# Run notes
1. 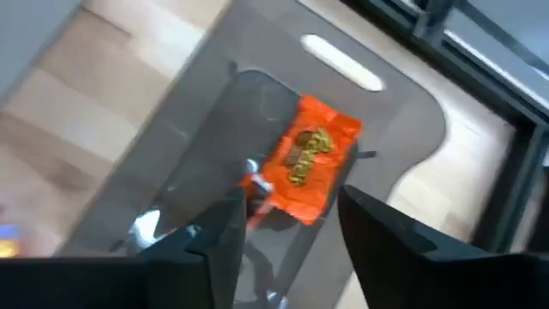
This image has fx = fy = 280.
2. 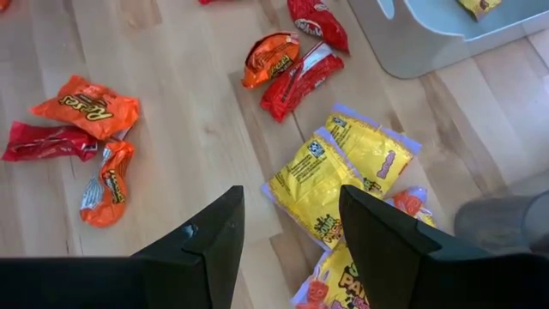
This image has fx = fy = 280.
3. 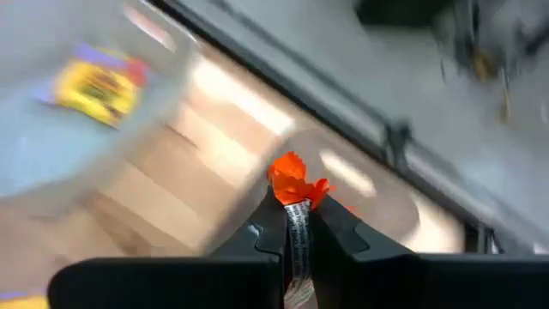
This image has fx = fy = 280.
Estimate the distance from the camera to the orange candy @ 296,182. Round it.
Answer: Looking through the camera, the orange candy @ 296,182 is about 4 inches away.
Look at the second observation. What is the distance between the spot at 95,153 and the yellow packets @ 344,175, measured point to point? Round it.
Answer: The spot at 95,153 and the yellow packets @ 344,175 sit about 8 inches from each other.
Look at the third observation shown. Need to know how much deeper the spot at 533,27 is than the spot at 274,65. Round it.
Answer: The distance from the camera to the spot at 533,27 minus the distance to the spot at 274,65 comes out to 96 inches.
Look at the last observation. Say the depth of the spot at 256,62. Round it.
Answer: The z-distance from the camera to the spot at 256,62 is 14 inches.
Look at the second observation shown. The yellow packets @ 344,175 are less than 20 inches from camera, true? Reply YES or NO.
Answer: YES
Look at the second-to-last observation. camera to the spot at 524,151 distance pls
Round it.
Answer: The spot at 524,151 sits 9 inches from the camera.
